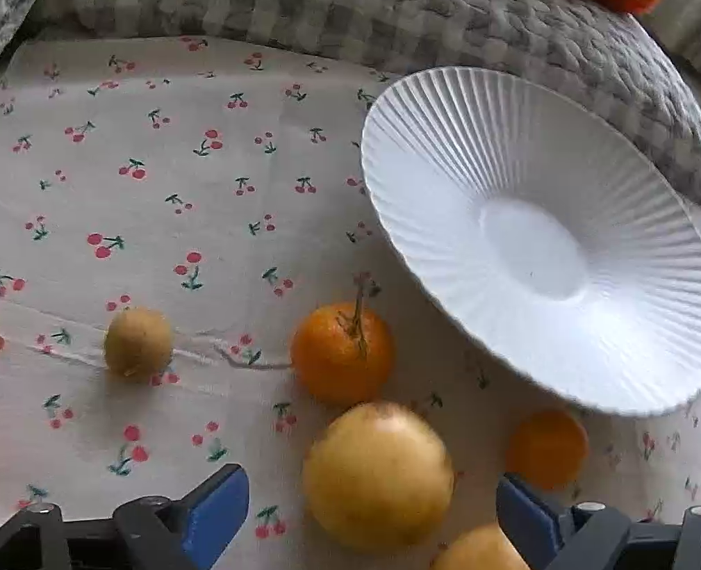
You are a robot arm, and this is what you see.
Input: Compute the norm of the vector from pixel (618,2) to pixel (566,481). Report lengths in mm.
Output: Around 458 millimetres.
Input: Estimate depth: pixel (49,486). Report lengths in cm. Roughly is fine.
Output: Maybe 15 centimetres.
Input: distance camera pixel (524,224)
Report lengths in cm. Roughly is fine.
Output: Estimated at 27 centimetres.
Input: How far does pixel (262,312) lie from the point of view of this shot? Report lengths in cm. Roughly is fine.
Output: Roughly 21 centimetres.
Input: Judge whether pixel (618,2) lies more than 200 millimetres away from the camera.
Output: Yes
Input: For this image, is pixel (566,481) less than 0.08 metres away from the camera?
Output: No
